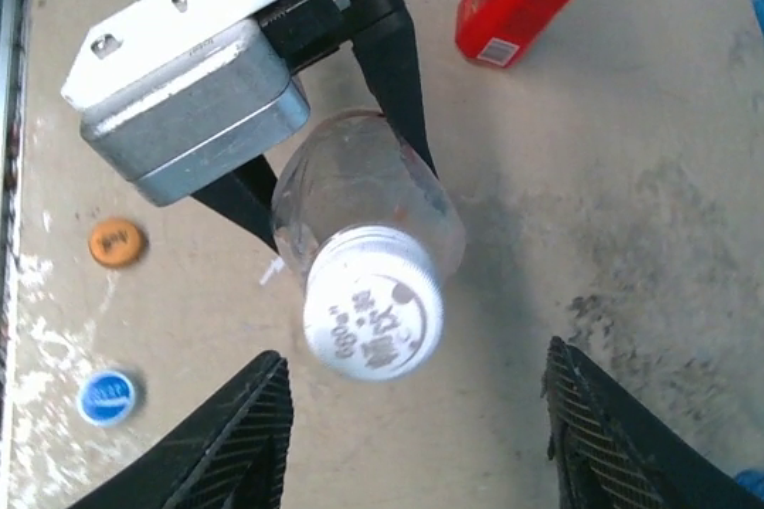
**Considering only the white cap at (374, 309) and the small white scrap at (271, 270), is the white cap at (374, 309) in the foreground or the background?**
the foreground

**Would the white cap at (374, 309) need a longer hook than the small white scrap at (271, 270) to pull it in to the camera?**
no

